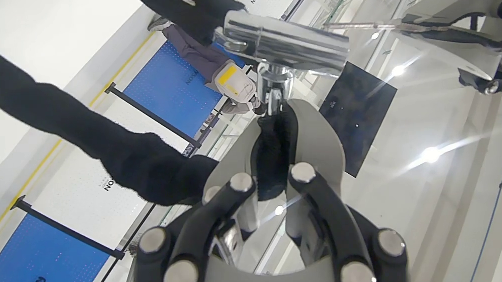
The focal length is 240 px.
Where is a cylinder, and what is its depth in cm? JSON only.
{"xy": [291, 42], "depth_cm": 9.3}
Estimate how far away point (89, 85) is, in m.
2.169
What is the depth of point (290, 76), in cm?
10.5
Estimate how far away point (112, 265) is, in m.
2.579
